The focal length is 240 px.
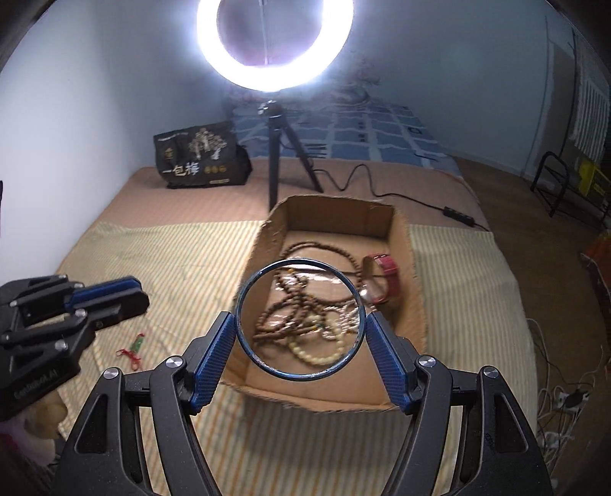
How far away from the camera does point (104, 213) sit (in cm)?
48.5

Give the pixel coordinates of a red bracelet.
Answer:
[387, 277]

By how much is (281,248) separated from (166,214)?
0.295 meters

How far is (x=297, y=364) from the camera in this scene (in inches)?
8.75

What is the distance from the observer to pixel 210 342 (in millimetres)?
85

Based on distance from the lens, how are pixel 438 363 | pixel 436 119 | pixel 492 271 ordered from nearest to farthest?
1. pixel 438 363
2. pixel 492 271
3. pixel 436 119

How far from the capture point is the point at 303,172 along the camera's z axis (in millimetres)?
513

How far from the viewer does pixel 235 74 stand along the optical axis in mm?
286

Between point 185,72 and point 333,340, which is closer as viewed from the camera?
point 333,340

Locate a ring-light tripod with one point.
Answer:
[277,153]

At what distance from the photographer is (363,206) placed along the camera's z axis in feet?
1.035

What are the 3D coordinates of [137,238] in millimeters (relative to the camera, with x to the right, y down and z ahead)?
(-330, -31, 392)

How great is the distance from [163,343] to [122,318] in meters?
0.180

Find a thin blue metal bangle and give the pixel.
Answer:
(299, 319)

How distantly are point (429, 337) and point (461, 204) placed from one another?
32.9 cm

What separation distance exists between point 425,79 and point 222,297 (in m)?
1.639

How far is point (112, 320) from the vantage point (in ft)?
0.315

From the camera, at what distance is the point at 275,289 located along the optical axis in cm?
29.2

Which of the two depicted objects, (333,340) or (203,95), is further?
(203,95)

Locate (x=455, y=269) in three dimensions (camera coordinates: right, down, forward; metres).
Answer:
(0.224, 0.024, 0.288)
